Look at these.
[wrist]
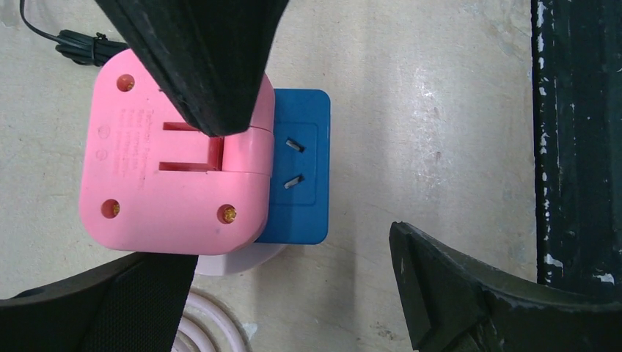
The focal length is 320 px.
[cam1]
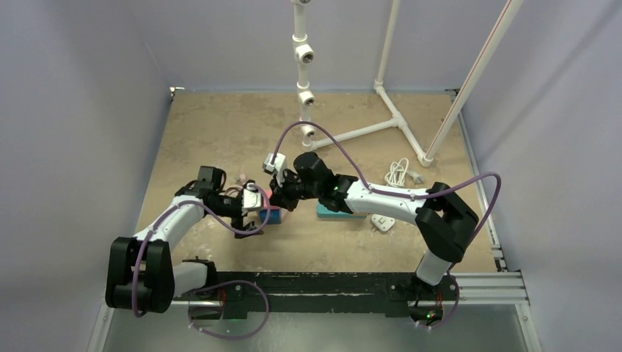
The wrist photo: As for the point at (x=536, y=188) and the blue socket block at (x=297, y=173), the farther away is the point at (x=536, y=188).
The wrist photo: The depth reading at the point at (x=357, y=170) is 20 cm.
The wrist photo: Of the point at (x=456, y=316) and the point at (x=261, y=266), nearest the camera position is the point at (x=456, y=316).
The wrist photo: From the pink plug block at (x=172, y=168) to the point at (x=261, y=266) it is 11 cm.
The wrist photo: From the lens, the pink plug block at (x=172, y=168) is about 10 cm away.
